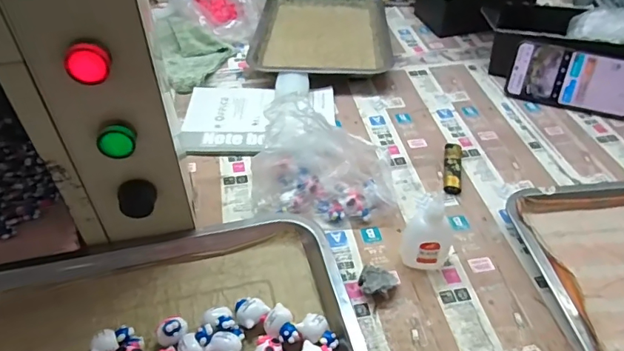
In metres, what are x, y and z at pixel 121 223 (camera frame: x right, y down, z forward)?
(-0.175, 0.044, 0.429)

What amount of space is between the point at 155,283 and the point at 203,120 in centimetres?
24.5

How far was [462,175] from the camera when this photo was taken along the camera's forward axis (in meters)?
0.54

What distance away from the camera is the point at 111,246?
0.45m

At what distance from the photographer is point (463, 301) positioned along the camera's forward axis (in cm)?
42.6

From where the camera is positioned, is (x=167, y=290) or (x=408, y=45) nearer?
(x=167, y=290)

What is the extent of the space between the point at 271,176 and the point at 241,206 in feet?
0.15

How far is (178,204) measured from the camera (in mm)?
431

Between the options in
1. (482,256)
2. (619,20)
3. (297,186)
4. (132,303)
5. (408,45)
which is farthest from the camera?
(408,45)

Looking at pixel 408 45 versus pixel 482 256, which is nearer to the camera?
pixel 482 256

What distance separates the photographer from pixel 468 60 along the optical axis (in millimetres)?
721

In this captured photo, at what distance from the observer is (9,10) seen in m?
0.29

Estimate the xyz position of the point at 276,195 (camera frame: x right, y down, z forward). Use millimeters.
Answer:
(-37, 21, 486)

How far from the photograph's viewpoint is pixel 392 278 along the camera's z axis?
0.43 metres

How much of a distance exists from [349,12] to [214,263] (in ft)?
1.85

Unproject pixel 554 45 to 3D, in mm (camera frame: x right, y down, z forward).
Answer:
(320, -172, 621)

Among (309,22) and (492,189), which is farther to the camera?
(309,22)

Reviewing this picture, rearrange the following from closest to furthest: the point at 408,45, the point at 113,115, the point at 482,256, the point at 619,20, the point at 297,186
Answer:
the point at 113,115 < the point at 482,256 < the point at 297,186 < the point at 619,20 < the point at 408,45

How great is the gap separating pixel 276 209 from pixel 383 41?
380 millimetres

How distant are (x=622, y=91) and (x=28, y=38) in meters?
0.66

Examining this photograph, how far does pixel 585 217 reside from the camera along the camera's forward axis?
50.1cm

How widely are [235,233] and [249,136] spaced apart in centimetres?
15.6

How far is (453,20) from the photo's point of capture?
0.75 m
